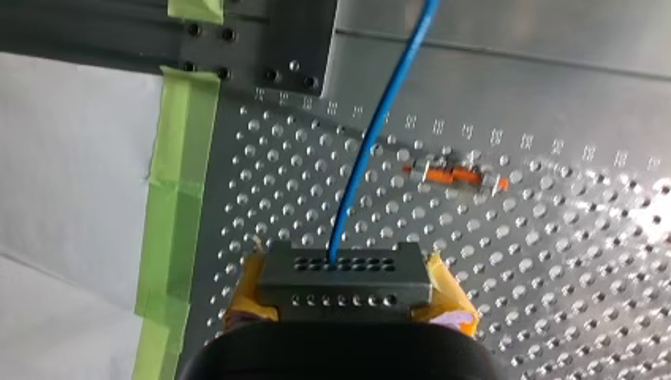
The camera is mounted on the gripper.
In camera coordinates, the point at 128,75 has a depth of 401 millimeters.
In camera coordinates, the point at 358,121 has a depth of 355 millimeters.
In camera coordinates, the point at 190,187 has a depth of 395 millimeters.
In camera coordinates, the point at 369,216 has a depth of 360 millimeters.
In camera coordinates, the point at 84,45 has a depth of 415 millimeters.
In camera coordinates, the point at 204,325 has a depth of 406 millimeters.
